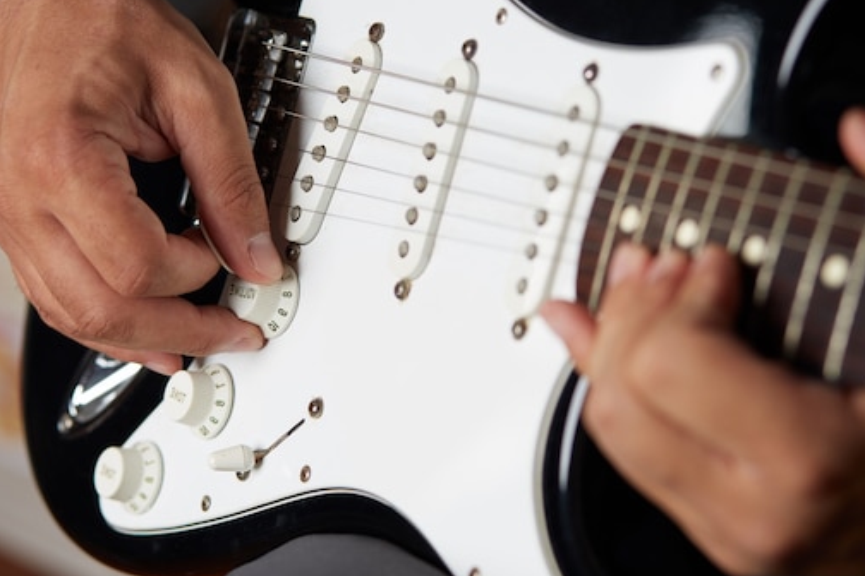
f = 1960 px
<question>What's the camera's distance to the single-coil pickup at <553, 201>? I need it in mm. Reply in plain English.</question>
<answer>Estimated at 571 millimeters.</answer>
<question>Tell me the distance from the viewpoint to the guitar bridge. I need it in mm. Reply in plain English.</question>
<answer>The depth is 676 millimeters.</answer>
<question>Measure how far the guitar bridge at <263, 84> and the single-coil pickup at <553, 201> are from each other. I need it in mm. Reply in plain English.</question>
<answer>Close to 148 millimeters.</answer>
